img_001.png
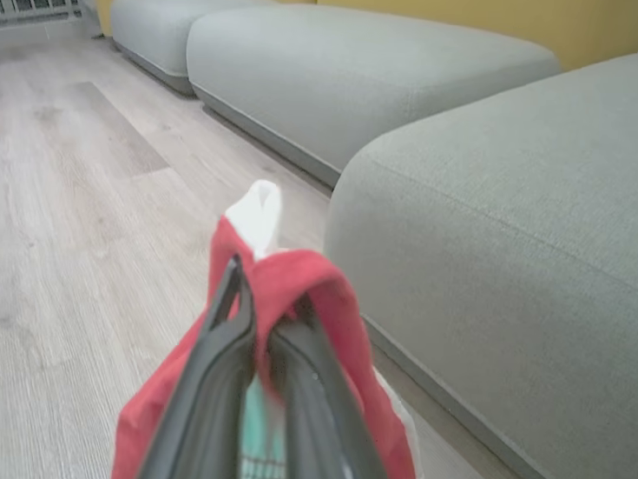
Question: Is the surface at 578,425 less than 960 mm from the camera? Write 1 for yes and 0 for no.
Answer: 1

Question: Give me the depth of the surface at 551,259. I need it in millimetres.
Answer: Approximately 410 mm.

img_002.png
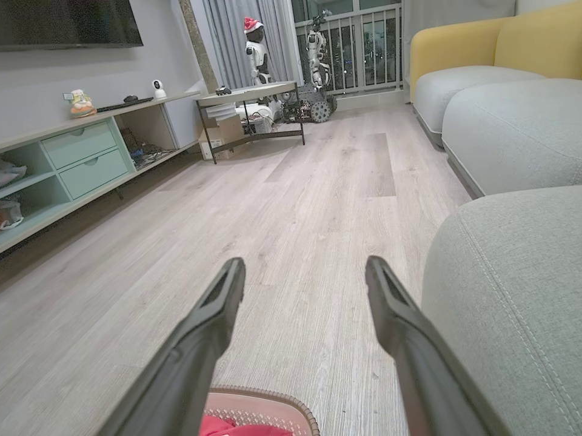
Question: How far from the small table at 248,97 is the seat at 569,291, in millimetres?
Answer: Estimated: 2251 mm.

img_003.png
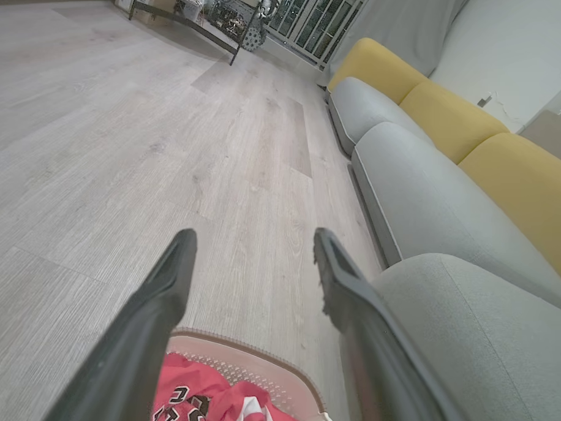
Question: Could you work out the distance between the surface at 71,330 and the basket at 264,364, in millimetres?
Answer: Somewhere around 330 mm.

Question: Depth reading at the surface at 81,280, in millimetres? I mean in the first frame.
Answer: That's 844 mm.

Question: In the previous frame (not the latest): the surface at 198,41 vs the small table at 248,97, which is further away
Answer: The surface at 198,41.

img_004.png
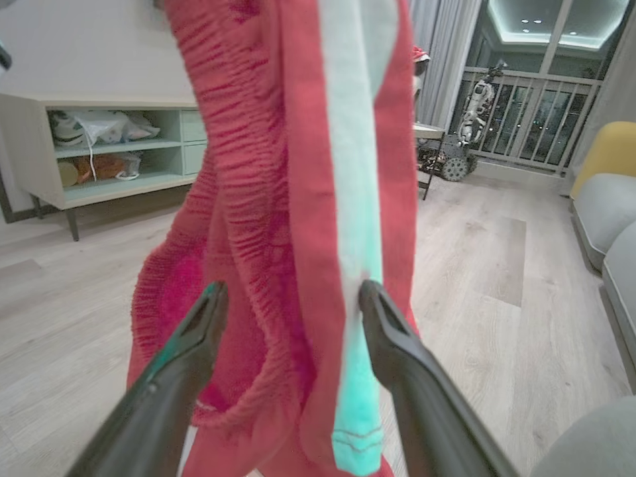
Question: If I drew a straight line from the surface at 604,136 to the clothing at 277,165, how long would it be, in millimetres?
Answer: 3088 mm or so.

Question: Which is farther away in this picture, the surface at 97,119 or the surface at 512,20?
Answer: The surface at 512,20, it's more distant.

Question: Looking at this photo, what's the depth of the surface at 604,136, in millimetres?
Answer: About 2387 mm from the camera.

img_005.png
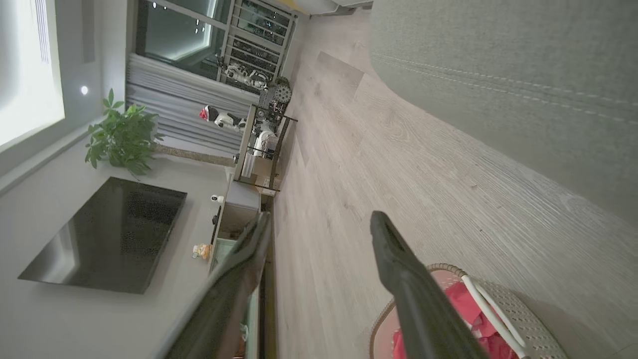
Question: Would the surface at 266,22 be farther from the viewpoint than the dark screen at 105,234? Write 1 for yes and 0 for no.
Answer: 1

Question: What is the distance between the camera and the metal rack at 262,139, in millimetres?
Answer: Depth: 3163 mm.

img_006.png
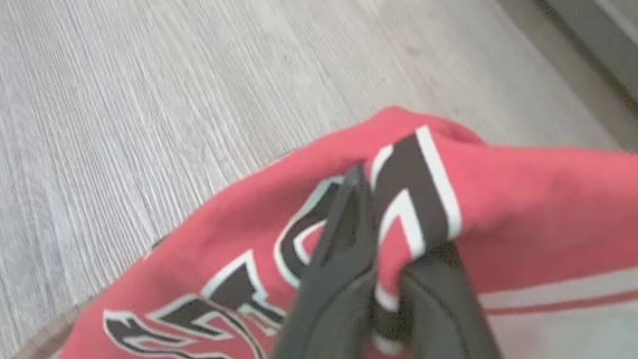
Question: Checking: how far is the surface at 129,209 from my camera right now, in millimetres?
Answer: That's 451 mm.

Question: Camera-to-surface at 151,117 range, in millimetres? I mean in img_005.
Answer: About 3343 mm.

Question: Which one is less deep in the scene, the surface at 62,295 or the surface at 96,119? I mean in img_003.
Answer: The surface at 62,295 is in front.

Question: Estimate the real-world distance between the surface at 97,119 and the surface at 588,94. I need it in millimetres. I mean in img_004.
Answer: Close to 3894 mm.

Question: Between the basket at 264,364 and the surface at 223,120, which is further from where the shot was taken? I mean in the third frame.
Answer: The surface at 223,120, it's more distant.

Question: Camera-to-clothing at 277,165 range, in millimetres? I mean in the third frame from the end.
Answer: Somewhere near 124 mm.

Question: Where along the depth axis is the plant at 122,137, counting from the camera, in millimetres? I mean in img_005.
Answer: It's about 3061 mm away.

